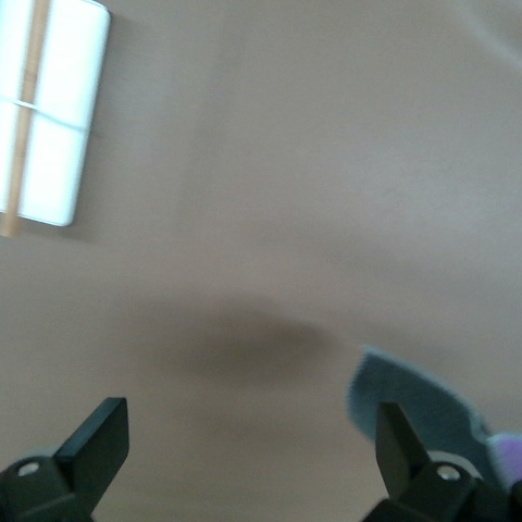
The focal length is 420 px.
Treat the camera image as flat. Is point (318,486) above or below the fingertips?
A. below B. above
A
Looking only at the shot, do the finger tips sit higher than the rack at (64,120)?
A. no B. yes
A
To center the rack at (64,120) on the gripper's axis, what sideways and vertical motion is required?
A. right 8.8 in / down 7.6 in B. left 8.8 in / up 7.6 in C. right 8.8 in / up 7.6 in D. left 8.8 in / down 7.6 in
B
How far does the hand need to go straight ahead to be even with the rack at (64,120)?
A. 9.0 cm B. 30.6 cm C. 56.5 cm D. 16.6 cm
B
